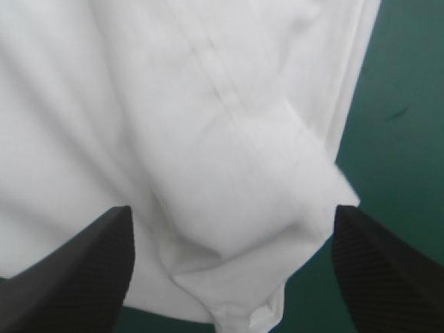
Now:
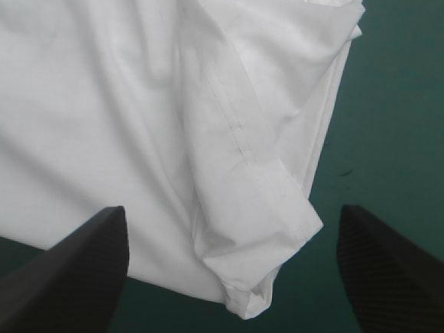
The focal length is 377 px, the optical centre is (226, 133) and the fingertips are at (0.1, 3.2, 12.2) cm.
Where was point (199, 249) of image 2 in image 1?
[166, 258]
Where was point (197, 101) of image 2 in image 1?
out of view
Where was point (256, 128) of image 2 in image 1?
[244, 49]
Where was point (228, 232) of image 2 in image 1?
[207, 238]
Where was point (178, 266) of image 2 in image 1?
[140, 280]
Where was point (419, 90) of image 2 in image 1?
out of view
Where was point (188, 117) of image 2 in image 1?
[109, 36]
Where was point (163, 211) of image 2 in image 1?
[108, 198]
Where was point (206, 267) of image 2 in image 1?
[180, 287]
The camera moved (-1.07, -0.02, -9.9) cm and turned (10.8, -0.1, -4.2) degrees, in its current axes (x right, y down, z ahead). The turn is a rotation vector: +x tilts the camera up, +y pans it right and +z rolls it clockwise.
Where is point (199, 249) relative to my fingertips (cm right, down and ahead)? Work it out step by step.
Match in image 1: (166, 258)
Lens distortion: small
Without the rotation = (166, 258) rotated by (-10.8, 0.1, 4.2) degrees = (149, 338)
Shift in y = 338 - 249 = 89 px
Pixels from centre = 338 - 133 = 205 px
Depth = (focal length * move down - pixels from centre * move ahead) / shift = (377 * (-0.02) - 205 * (-9.9)) / 89 = (-7.54 - (-2029.5)) / 89 = 2021.96 / 89 = 22.7 cm
Right of the camera = (x - centre x) * depth / focal length = (199 - 226) * 22.7 / 377 = -1.6 cm
Down from the camera = (y - centre y) * depth / focal length = (249 - 133) * 22.7 / 377 = 7.0 cm
From the fingertips = (right, down, depth) - fingertips = (-1.6, 7.0, 22.7) - (0.1, 3.2, 12.2) = (-1.7, 3.8, 10.5) cm
Would closing now pinch that exact spot? no
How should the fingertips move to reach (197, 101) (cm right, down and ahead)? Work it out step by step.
Match in image 1: out of view, so can't triangulate
Estimated depth ~ 20.9 cm
Right of the camera = (x - centre x) * depth / focal length = (197 - 226) * 20.9 / 377 = -1.6 cm
Down from the camera = (y - centre y) * depth / focal length = (101 - 133) * 20.9 / 377 = -1.8 cm
From the fingertips = (right, down, depth) - fingertips = (-1.6, -1.8, 20.9) - (0.1, 3.2, 12.2) = (-1.7, -5.0, 8.7) cm
Would closing now pinch that exact spot? no
